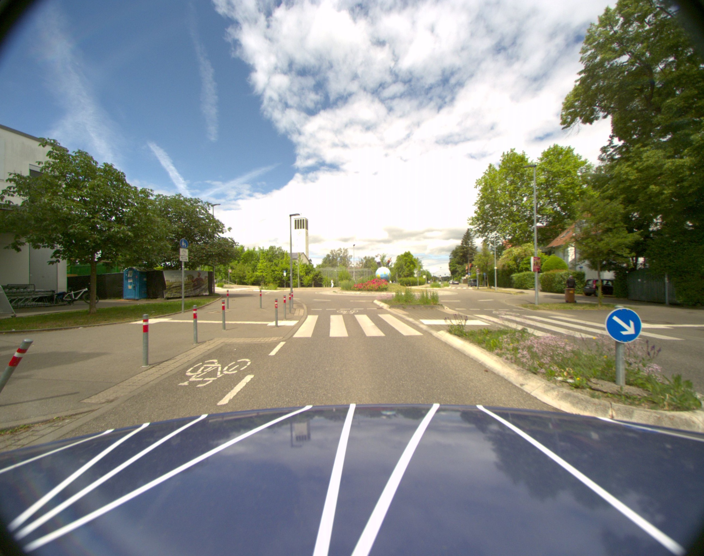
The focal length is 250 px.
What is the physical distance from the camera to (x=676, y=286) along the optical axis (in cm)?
1269

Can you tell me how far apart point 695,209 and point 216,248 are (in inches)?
1214

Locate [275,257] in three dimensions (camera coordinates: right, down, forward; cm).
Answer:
(-1848, -563, 5890)

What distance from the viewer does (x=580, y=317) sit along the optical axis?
412 inches

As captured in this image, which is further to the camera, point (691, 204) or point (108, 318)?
point (691, 204)

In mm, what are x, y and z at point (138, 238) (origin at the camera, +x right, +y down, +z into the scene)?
(-9665, -1903, 11128)

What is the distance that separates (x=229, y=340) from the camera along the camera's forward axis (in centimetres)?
686

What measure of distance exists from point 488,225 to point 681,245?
3487 cm

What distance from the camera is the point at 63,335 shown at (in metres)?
7.52

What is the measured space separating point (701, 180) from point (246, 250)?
58.8 m

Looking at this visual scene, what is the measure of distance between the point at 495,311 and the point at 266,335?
440 inches

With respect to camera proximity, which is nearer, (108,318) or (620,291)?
(108,318)

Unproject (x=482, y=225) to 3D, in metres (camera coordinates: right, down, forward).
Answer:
(25.05, -10.75, 48.09)

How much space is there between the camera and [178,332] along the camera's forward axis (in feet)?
25.7

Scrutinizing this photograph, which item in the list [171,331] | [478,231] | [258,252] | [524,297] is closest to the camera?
[171,331]

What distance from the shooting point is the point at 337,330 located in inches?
318

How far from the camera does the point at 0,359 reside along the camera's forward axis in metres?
5.34

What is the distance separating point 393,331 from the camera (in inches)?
305

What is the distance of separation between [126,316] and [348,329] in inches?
382

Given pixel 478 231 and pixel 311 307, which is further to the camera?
pixel 478 231

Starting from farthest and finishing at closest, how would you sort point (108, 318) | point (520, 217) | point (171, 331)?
1. point (520, 217)
2. point (108, 318)
3. point (171, 331)

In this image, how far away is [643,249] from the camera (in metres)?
14.8

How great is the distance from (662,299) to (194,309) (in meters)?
25.3
